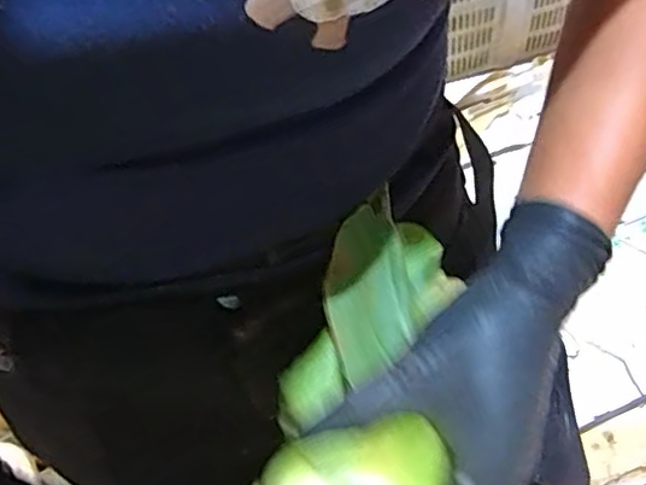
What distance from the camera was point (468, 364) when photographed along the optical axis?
0.252 meters

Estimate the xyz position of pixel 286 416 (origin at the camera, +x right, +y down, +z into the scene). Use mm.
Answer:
(-15, 78, 301)

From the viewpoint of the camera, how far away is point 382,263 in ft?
1.010

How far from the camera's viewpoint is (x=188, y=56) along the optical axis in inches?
7.40

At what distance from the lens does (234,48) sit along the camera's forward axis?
0.187 m

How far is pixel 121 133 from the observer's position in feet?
0.722

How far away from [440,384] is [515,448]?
4.2cm

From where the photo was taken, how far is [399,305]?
11.68 inches

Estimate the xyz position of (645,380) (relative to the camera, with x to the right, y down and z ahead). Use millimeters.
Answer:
(453, 194, 863)

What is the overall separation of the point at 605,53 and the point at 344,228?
0.140 meters

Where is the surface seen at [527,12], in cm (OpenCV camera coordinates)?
(35.3, -39.0, 114.2)

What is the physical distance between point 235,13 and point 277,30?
0.036 ft

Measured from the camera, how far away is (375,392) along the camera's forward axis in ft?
0.848

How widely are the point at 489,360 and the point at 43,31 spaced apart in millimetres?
175

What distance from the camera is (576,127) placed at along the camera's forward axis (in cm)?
28.2

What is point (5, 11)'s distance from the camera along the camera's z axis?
0.571 ft
